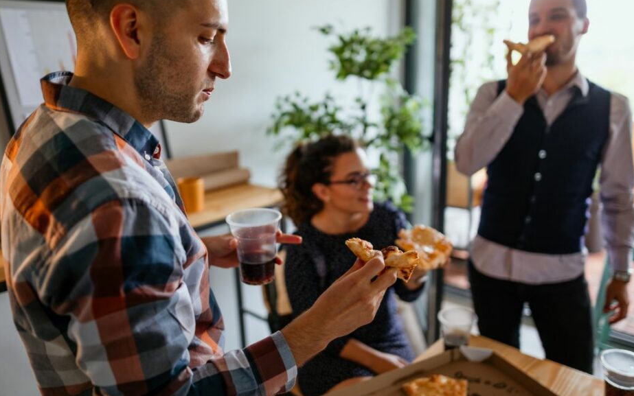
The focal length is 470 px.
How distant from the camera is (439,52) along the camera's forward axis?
2396 millimetres

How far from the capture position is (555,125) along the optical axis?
5.09ft

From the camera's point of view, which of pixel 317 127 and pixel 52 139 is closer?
pixel 52 139

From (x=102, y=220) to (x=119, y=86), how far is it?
0.27 meters

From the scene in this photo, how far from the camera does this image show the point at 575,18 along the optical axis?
1.33 meters

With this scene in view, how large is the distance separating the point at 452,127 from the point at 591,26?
1.37 m

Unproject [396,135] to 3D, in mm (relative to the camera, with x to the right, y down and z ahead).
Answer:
(470, -367, 2741)

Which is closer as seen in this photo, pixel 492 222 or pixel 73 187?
pixel 73 187

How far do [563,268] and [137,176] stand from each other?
1492 millimetres

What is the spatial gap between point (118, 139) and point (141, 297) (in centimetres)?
27

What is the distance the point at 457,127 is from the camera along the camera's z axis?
2744mm

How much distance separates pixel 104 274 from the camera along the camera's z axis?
608mm

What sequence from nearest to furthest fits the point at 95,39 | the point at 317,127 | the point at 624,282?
the point at 95,39, the point at 624,282, the point at 317,127

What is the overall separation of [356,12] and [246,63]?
37.8 inches

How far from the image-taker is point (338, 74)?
2482mm

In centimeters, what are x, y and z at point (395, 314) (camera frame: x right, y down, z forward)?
(27, 41, 161)

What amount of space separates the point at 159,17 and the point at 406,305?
1.70 m

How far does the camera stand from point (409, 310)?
213 cm

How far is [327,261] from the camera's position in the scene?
4.38 ft

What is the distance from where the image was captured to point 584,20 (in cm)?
135

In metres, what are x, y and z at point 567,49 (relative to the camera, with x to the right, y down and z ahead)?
(0.80, -0.47, 1.47)

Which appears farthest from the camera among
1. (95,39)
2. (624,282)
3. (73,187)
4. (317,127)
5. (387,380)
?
(317,127)

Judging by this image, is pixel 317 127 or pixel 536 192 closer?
pixel 536 192
